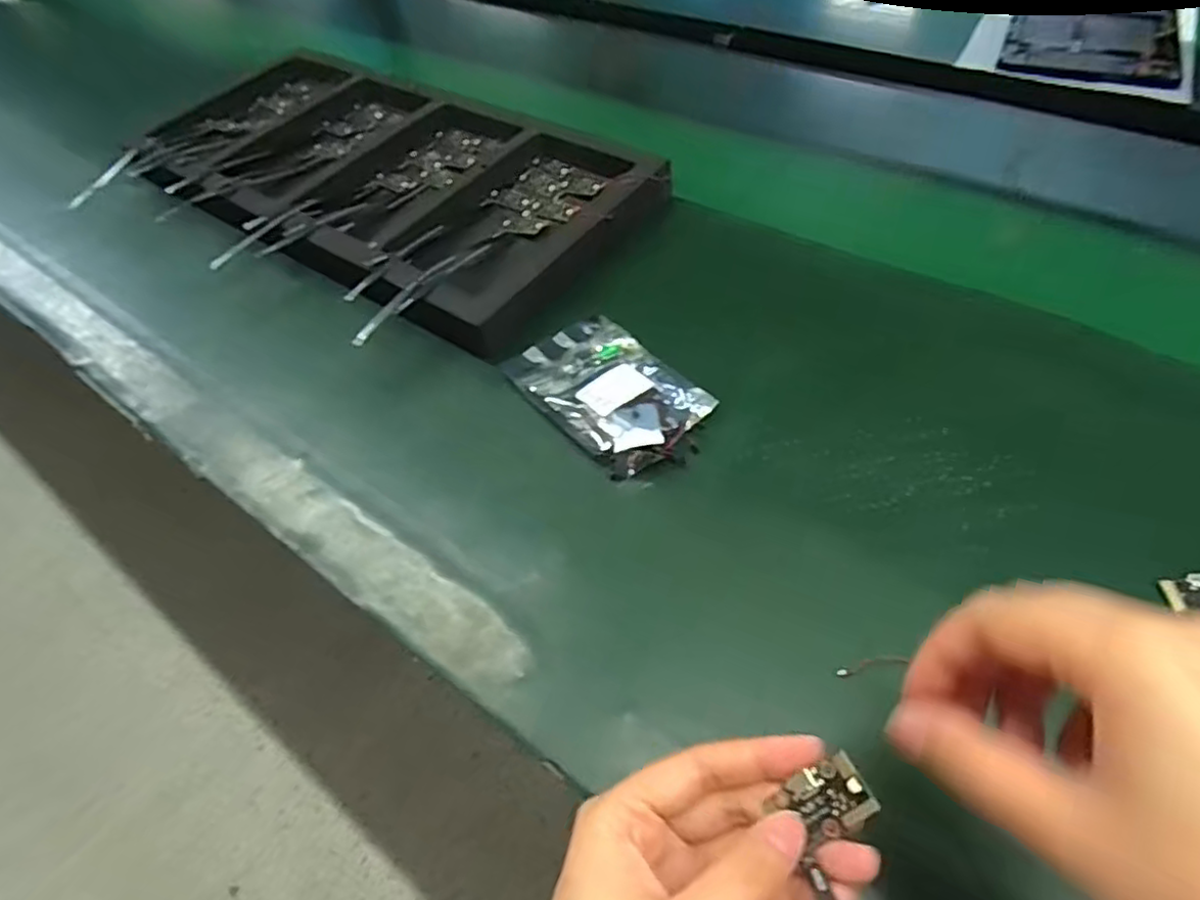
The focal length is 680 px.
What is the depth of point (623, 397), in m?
0.413
